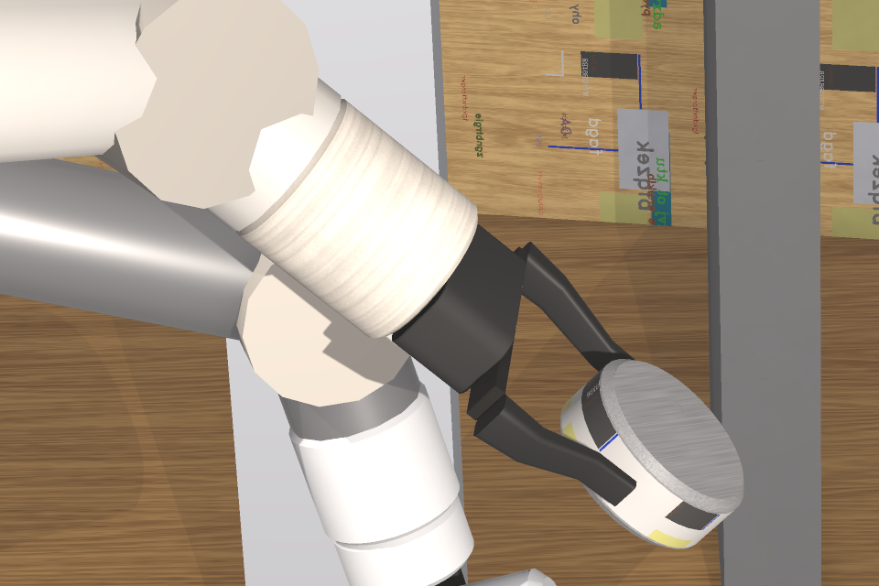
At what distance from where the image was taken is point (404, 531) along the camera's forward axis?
179.7 cm

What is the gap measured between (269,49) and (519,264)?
168 millimetres

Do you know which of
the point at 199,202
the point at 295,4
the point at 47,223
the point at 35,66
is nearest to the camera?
the point at 35,66

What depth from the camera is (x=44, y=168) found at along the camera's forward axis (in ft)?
5.600

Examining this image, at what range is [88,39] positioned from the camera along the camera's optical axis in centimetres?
142.3

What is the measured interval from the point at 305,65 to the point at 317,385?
0.294 meters

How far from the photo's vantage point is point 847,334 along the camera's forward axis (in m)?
4.158

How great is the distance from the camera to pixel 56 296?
5.634 ft

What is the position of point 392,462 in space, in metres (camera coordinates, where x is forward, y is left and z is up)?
(1.785, 0.023, -0.084)

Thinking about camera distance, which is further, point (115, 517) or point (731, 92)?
point (115, 517)

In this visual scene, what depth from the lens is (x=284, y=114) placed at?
1497 millimetres

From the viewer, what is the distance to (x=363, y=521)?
1.796 metres

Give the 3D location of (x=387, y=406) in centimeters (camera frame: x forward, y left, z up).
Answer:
(178.0, 2.6, -5.6)

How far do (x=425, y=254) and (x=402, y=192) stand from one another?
28mm

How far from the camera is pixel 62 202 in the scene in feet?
5.576

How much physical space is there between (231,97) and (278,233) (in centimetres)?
6.7

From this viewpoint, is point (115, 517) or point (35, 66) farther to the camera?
point (115, 517)

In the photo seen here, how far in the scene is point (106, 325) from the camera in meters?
4.275

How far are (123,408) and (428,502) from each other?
7.540 feet

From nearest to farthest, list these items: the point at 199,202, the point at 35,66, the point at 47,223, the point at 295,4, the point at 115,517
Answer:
the point at 35,66 → the point at 199,202 → the point at 47,223 → the point at 295,4 → the point at 115,517

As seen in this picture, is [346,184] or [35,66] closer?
[35,66]

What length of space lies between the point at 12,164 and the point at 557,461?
333 millimetres

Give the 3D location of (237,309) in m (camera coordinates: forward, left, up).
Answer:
(1.741, 0.098, -0.008)
